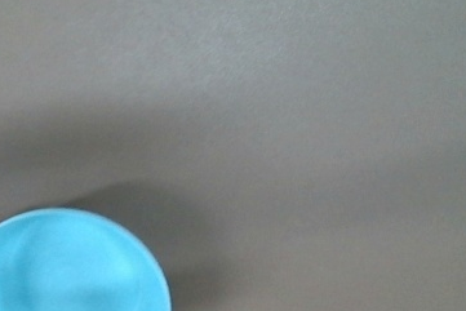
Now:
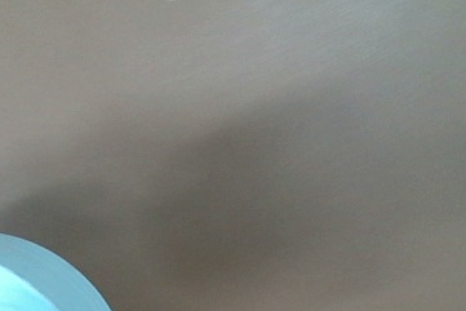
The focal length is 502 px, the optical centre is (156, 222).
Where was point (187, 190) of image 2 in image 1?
out of view
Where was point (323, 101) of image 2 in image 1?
out of view
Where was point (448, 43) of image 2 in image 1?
[61, 141]
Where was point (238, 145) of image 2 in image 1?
out of view
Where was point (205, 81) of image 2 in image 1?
out of view
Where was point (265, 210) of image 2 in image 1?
out of view
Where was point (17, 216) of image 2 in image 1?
out of view
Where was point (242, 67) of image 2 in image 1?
out of view
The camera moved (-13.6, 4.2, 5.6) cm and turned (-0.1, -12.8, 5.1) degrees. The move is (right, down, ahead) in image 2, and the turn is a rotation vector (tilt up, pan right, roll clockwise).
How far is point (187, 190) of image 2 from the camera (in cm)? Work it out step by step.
Same point in image 1: out of view, so can't triangulate
Depth ≈ 28.4 cm
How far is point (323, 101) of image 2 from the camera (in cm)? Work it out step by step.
Same point in image 1: out of view, so can't triangulate
Depth ≈ 25.9 cm
